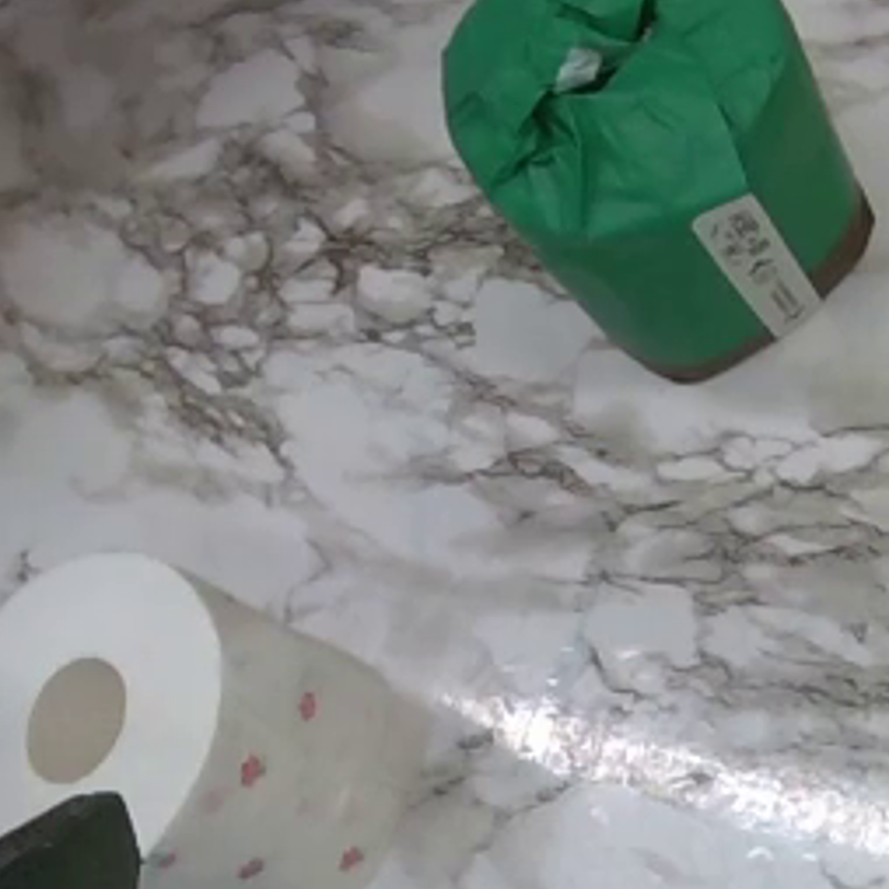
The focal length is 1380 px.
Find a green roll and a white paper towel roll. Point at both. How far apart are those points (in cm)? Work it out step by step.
Green roll: at (635, 110), depth ≈ 38.4 cm
White paper towel roll: at (260, 757), depth ≈ 41.2 cm
Offset in the image plane ≈ 21.5 cm
Depth offset = 41.2 − 38.4 = 2.8 cm
Distance = √(offset in the image plane² + depth offset²) = √(21.5² + 2.8²) = 21.7 cm
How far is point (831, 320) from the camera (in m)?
0.481
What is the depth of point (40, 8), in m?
0.701
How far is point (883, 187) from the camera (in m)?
0.488
